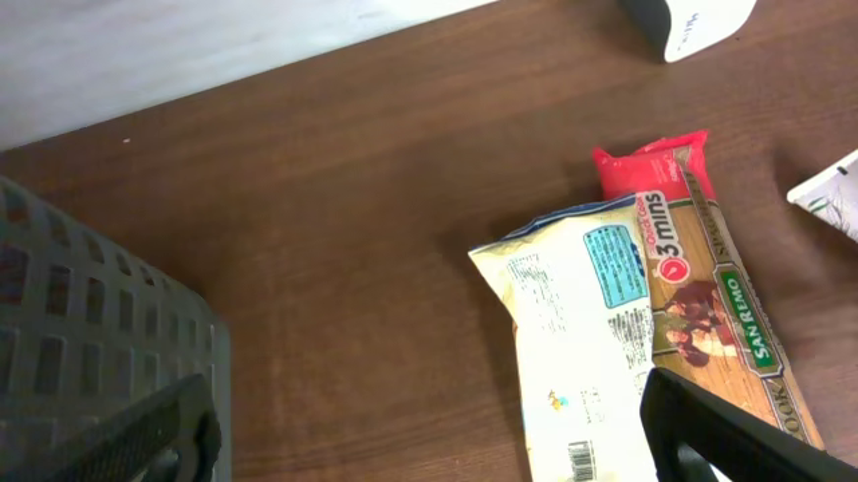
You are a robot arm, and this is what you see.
Q1. How does the arm need to move the fingertips, in the gripper frame, to reach the barcode at (582, 461)?
[A] left 11 cm, then up 20 cm, then forward 13 cm
[B] right 11 cm, then up 20 cm, then forward 13 cm
[C] right 11 cm, then down 20 cm, then forward 13 cm
[D] left 11 cm, then down 20 cm, then forward 13 cm
A1. C

Q2. Moving forward 10 cm along where it's aimed, does the hand stay short of the small packet at (565, 273)?
[A] No
[B] Yes
A2. B

